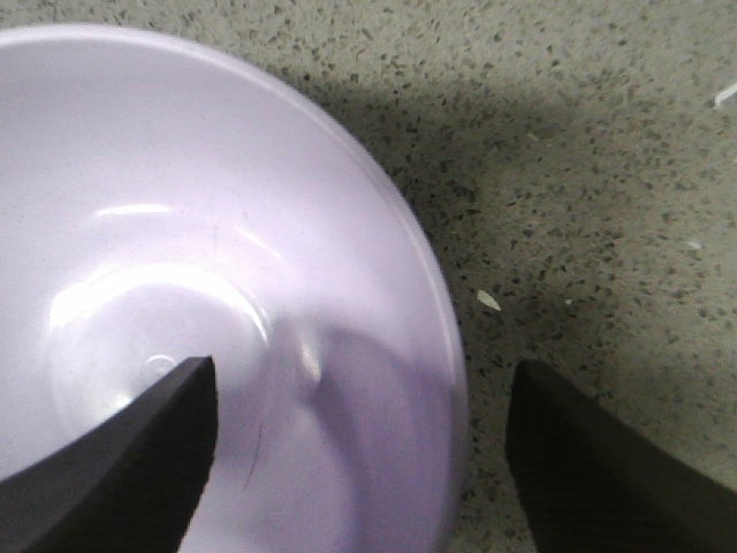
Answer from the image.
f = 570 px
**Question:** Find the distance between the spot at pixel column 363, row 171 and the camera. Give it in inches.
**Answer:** 4.4 inches

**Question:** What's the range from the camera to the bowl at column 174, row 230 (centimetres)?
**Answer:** 15.0 centimetres

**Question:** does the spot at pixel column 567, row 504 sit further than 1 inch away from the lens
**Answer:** yes

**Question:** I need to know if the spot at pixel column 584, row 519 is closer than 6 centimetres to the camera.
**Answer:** no

